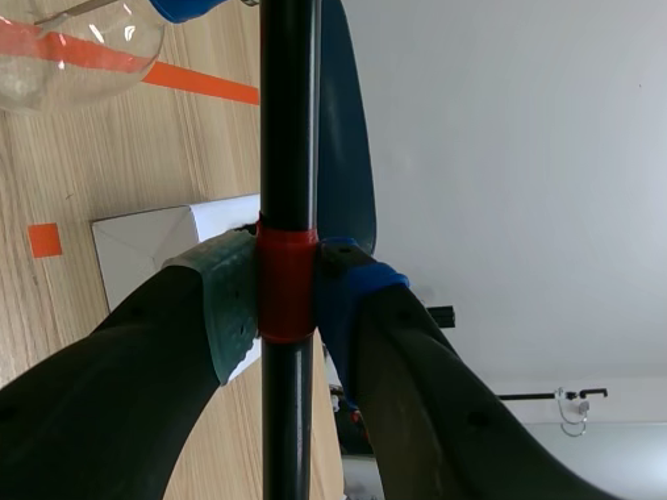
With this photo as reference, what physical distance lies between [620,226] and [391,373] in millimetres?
1739

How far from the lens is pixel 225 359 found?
10.7 centimetres

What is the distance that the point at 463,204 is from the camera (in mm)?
1637

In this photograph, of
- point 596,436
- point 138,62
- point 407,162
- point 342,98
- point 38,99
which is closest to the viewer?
point 138,62

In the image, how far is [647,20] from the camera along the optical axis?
113.3 centimetres

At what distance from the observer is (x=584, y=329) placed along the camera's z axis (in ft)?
6.438

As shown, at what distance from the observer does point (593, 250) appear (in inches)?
65.76

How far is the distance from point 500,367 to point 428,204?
979 mm

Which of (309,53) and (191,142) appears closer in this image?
(309,53)

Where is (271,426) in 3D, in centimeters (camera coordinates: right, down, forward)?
(-1.5, 4.3, 12.6)

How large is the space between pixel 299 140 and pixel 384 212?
163.7 centimetres

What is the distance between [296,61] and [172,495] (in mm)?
370

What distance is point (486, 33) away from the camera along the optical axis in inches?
48.26

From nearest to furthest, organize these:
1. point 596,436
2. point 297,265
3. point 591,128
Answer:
1. point 297,265
2. point 591,128
3. point 596,436

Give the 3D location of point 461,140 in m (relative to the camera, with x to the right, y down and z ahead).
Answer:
(0.364, -0.314, 1.463)

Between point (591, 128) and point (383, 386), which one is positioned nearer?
point (383, 386)

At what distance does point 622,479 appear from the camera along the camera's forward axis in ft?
7.842

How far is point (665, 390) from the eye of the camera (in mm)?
2123

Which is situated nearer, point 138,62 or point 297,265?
point 297,265

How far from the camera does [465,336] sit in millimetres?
2148

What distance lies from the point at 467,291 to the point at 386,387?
192.8 cm

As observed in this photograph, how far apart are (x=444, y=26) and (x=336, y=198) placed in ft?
2.486

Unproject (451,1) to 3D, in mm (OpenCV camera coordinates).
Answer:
(277, -581, 1186)
